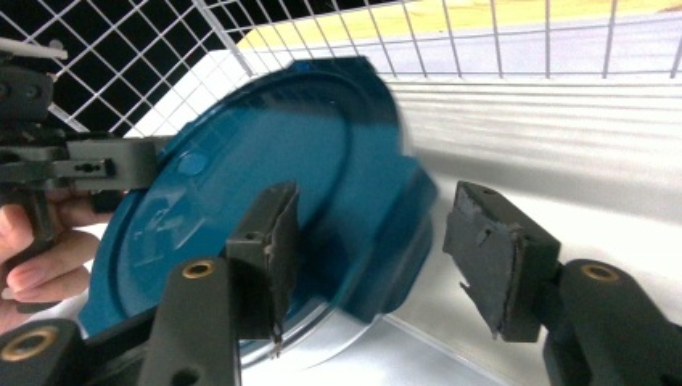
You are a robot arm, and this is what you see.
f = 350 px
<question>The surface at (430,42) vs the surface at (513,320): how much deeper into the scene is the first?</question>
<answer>Just about 20 cm.</answer>
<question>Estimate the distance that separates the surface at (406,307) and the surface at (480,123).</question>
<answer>It comes to 11 cm.</answer>
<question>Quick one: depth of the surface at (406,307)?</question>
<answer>Around 15 cm.</answer>
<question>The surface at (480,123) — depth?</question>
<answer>That's 19 cm.</answer>
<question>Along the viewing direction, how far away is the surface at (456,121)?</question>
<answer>It's about 20 cm away.</answer>
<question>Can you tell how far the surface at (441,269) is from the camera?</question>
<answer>That's 16 cm.</answer>
